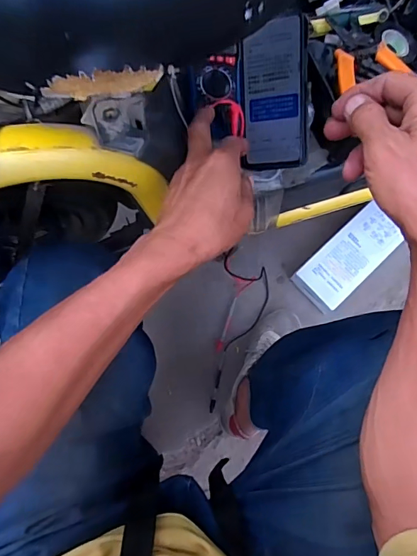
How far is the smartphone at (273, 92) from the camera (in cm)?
51.3
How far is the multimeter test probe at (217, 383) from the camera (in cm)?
87.2
